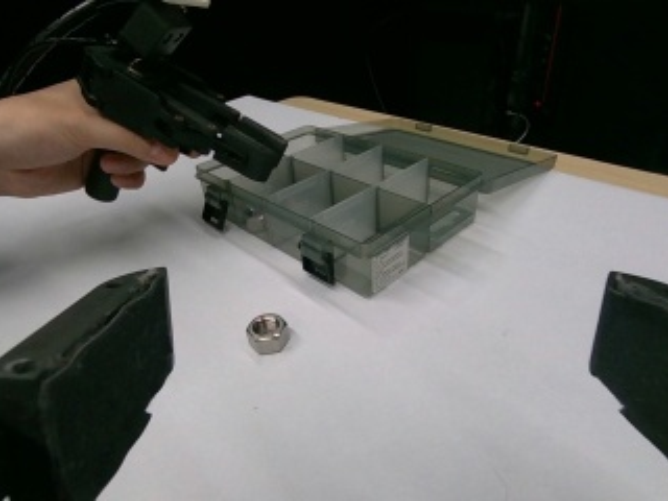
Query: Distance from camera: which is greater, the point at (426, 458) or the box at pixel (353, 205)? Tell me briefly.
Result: Looks like the box at pixel (353, 205).
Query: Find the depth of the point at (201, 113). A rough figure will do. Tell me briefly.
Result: 34cm from the camera.
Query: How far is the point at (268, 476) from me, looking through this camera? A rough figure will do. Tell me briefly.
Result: Around 20cm.
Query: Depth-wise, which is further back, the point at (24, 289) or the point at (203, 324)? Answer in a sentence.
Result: The farther one is the point at (24, 289).
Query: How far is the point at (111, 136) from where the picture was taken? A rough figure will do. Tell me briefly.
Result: About 30cm from the camera.
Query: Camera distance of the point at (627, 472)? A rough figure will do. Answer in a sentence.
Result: It's about 19cm away.
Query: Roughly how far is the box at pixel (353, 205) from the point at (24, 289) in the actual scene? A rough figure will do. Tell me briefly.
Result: Roughly 25cm in a straight line.
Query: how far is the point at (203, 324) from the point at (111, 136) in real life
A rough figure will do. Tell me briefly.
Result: About 14cm, straight-line.
